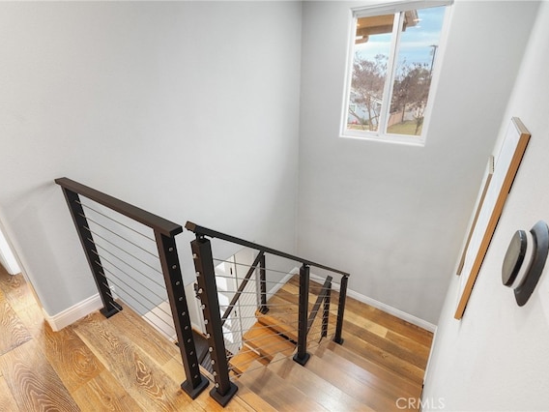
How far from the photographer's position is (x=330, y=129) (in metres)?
3.36

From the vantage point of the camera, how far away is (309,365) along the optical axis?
2286mm

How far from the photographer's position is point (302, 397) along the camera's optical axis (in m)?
1.73

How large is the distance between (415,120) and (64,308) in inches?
134

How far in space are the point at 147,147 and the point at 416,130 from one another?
8.56 ft

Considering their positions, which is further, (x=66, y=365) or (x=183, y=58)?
(x=183, y=58)

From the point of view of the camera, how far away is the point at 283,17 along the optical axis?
2853 mm

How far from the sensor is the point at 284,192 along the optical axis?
3.75 metres

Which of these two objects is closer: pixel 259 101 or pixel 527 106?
pixel 527 106

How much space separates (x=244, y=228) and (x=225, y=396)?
1.95m

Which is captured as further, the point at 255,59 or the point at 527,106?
the point at 255,59

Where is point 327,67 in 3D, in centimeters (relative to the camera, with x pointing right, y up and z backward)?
(60, 156, -313)

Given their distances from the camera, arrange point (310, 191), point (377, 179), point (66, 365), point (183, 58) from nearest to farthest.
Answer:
1. point (66, 365)
2. point (183, 58)
3. point (377, 179)
4. point (310, 191)

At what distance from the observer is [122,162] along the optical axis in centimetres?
192

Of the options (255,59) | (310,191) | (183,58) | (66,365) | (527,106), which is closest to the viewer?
(527,106)

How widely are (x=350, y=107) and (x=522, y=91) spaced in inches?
71.8

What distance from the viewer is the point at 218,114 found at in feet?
8.25

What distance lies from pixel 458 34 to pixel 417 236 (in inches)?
79.3

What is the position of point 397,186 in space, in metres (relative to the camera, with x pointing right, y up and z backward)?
(1.40, 0.22, -3.11)

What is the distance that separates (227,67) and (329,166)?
1.70 meters

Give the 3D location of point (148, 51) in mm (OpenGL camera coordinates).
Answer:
(-832, 1022, -1891)

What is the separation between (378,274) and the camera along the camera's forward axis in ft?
12.0

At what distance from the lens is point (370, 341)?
3396mm
